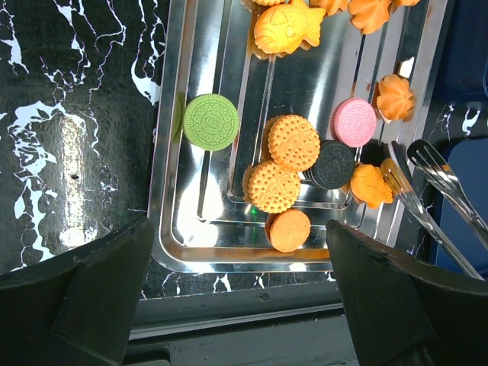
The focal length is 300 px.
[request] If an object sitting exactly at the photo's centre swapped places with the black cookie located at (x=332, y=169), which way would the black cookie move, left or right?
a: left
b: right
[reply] a
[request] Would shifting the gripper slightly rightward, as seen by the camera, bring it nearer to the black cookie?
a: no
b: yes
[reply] b
